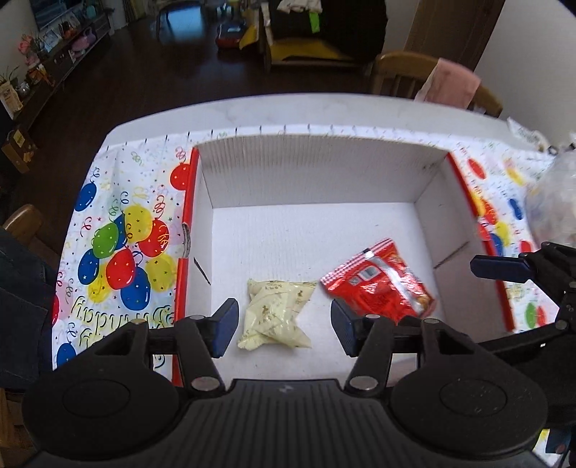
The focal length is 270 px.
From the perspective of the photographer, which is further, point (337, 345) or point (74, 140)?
point (74, 140)

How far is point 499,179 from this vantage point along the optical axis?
1.295 feet

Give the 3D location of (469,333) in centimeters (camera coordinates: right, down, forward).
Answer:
(19.7, 10.0, 22.5)

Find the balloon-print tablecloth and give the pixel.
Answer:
(122, 259)

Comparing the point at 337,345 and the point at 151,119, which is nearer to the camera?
the point at 337,345

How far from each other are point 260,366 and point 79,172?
66.56 inches

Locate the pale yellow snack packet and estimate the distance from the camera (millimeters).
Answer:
[275, 313], 233 millimeters

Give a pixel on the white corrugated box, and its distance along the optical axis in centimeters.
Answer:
[317, 169], 28.3 centimeters

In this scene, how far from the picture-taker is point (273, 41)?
1.428m

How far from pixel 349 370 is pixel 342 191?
0.206 metres

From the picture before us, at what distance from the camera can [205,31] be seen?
2193 millimetres

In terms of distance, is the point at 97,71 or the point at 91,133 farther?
the point at 97,71

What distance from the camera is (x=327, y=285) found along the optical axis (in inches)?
11.07

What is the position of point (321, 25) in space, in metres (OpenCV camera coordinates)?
(0.233, -1.367, 1.299)

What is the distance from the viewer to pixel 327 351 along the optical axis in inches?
10.21

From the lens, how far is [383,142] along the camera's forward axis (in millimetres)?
253

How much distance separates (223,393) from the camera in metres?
0.059

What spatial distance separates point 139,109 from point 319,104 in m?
1.676

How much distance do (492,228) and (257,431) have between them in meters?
0.455

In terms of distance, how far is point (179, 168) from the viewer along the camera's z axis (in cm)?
35.5
